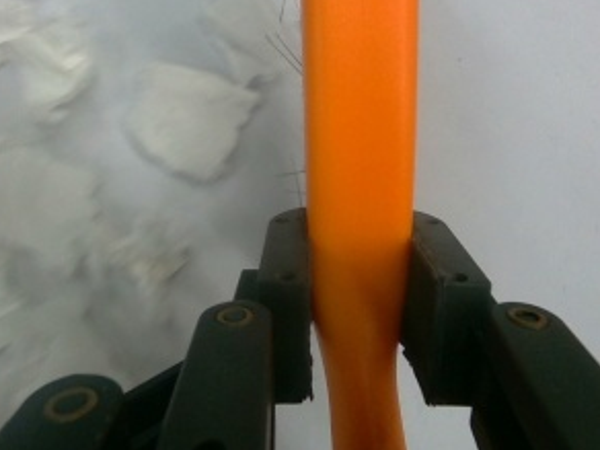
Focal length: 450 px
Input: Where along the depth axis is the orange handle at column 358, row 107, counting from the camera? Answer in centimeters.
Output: Around 8.2 centimeters
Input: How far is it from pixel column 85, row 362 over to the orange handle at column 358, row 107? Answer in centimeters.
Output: Around 15.1 centimeters
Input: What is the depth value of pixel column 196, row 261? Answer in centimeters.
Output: Around 18.4 centimeters
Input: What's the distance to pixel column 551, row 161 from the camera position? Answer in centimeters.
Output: Around 21.0 centimeters
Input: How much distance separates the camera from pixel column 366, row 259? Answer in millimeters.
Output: Around 88 millimeters
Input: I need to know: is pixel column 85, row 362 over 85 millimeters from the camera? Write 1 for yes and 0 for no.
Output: 1
